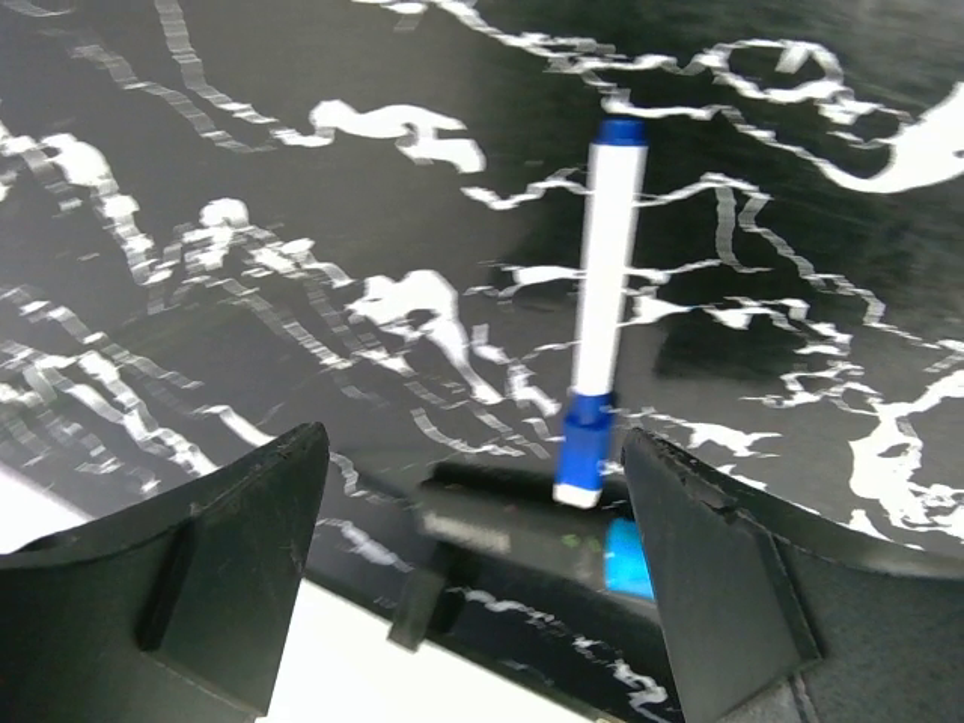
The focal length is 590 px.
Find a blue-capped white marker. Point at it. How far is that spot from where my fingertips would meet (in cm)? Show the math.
Where the fingertips would meet: at (476, 443), depth ≈ 14.9 cm
Blue-capped white marker: at (618, 151), depth ≈ 13.6 cm
Ahead = object depth - fingertip depth = 13.6 - 14.9 = -1.3 cm
Right of the fingertips ≈ 3.3 cm
Down from the fingertips ≈ -6.9 cm
Straight-line distance = √(ahead² + right² + down²) = √((-1.3)² + 3.3² + (-6.9)²) = 7.8 cm
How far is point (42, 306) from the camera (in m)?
0.283
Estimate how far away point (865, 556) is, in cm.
7.4
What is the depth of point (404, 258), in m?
0.182
